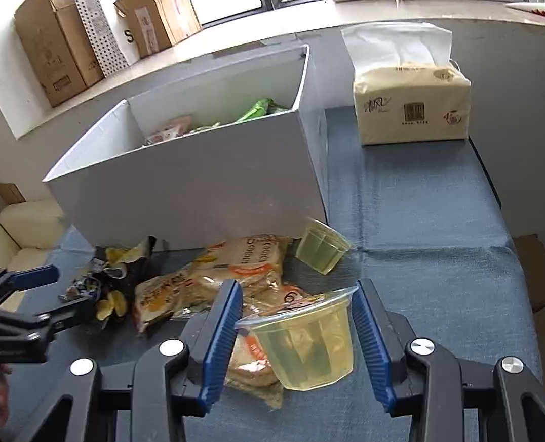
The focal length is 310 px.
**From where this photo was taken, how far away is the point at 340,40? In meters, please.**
0.382m

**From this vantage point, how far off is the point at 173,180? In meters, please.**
0.244m

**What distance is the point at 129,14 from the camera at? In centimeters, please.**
68.7cm

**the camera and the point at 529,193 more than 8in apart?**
yes

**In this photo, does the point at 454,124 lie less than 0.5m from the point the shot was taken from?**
yes

